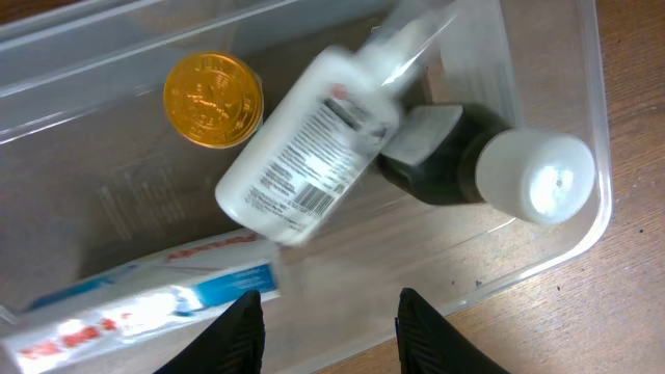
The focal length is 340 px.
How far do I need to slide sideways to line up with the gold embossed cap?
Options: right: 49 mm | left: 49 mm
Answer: left: 49 mm
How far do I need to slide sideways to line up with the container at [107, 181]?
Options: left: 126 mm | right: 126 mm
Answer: left: 126 mm
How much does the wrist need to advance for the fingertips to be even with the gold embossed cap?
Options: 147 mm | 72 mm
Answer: 72 mm
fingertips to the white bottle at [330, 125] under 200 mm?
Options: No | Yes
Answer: Yes
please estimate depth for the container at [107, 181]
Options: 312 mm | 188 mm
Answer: 188 mm
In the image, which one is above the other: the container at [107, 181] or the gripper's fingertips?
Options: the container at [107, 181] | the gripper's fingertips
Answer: the container at [107, 181]
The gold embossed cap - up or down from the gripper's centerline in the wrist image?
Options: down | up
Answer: up
